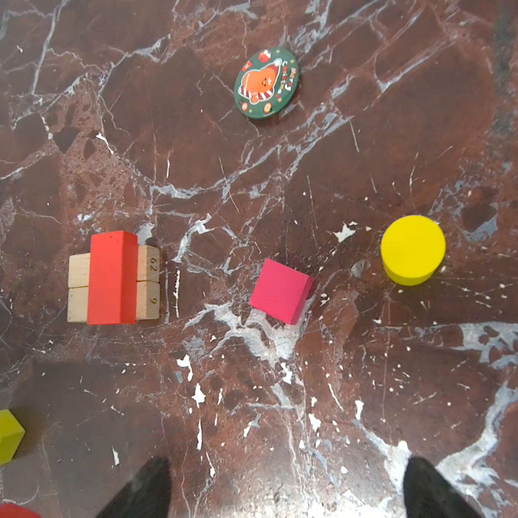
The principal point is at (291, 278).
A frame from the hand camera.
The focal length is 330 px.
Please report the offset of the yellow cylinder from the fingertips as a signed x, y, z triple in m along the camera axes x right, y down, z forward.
(0.067, -0.073, 0.068)

